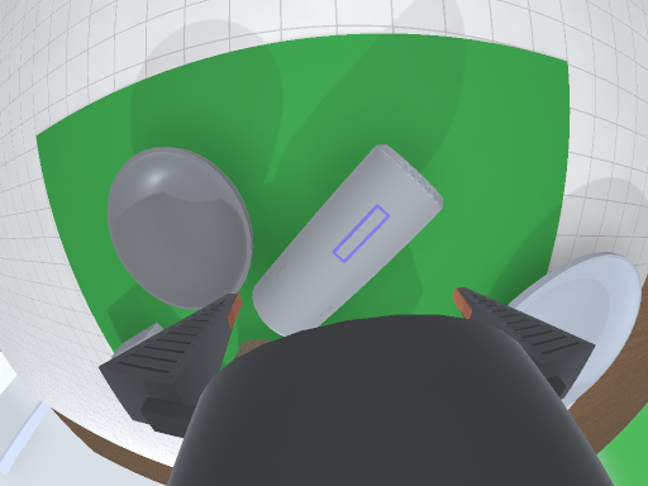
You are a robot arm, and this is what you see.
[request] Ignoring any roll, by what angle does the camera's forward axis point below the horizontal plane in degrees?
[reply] 66 degrees
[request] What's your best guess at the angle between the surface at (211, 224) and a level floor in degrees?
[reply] 0 degrees
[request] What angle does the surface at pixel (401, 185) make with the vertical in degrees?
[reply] 74 degrees
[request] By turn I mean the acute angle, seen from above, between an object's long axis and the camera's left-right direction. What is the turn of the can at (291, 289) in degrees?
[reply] 51 degrees
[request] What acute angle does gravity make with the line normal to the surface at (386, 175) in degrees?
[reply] 36 degrees
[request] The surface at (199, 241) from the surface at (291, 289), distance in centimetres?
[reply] 9.6 centimetres
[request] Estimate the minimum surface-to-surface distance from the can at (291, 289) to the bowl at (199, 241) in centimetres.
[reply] 0.9 centimetres
